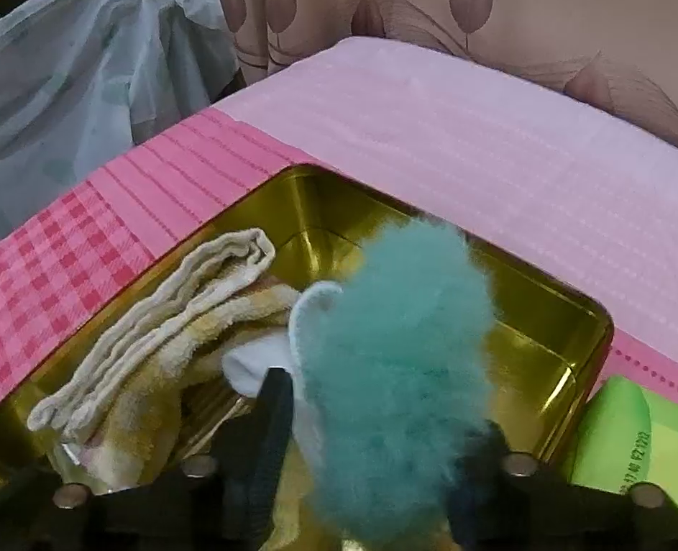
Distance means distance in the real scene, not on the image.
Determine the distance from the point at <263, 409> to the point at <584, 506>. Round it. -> 7 centimeters.
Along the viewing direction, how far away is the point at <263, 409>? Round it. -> 10 centimeters.
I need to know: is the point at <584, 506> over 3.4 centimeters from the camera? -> Yes.
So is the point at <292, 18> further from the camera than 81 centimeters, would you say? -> No.
